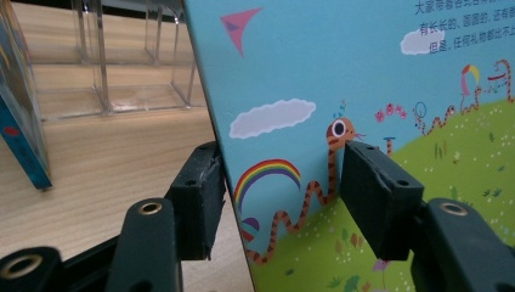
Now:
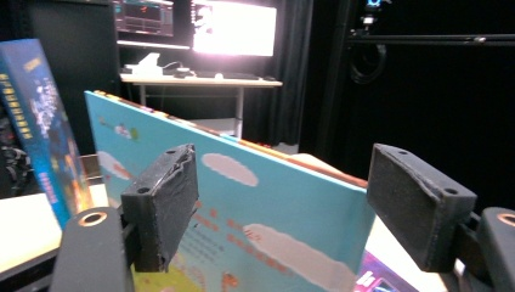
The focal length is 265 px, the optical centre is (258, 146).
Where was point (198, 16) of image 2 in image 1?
out of view
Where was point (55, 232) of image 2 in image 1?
out of view
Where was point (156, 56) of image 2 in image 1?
out of view
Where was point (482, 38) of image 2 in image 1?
out of view
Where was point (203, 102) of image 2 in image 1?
out of view
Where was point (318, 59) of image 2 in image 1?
out of view
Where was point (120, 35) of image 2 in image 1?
out of view
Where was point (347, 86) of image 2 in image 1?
out of view
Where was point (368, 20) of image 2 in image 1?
out of view
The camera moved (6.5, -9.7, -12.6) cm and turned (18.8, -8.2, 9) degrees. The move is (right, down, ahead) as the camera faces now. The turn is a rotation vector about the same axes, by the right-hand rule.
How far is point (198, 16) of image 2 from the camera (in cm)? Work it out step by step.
Same point in image 1: out of view, so can't triangulate
Depth by eye ≈ 175.3 cm
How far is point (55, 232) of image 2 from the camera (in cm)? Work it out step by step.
Same point in image 1: out of view, so can't triangulate
Depth by eye ≈ 42.4 cm
